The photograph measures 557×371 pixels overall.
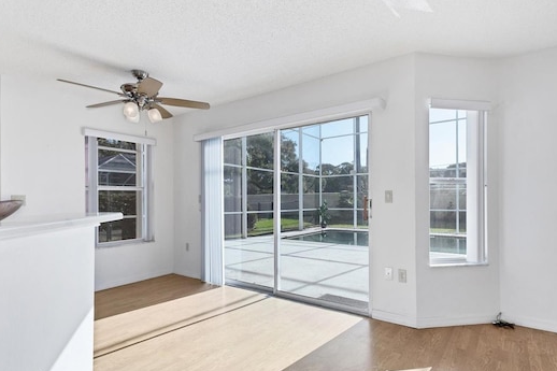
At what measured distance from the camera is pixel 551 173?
288 centimetres

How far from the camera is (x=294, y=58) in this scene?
327 centimetres

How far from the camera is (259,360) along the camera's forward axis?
2458 millimetres

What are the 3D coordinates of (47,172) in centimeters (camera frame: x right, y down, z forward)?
(-283, -15, 412)

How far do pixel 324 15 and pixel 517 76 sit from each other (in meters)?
2.11

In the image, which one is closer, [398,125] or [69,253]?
[69,253]

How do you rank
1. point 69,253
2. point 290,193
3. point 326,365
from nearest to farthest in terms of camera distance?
point 69,253
point 326,365
point 290,193

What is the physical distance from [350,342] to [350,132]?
2190mm

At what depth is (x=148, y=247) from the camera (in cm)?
512

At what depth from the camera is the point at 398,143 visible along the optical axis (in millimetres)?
3171

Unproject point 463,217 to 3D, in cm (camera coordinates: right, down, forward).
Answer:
(195, 34, 323)

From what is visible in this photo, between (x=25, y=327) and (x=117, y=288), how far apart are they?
3634 mm

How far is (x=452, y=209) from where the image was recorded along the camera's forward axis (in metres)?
3.21

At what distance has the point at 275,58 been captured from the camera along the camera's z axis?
129 inches

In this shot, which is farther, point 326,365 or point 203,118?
point 203,118

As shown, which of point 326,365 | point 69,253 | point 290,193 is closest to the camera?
point 69,253

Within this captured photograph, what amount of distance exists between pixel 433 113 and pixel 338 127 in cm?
103

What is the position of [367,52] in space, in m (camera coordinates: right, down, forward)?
(0.86, -1.28, 3.10)

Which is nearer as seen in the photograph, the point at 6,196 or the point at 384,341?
the point at 384,341

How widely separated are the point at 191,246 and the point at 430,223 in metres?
3.64

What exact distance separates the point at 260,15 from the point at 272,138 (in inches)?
77.6

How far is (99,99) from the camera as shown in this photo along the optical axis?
459 cm

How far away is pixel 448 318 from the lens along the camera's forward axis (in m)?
2.99
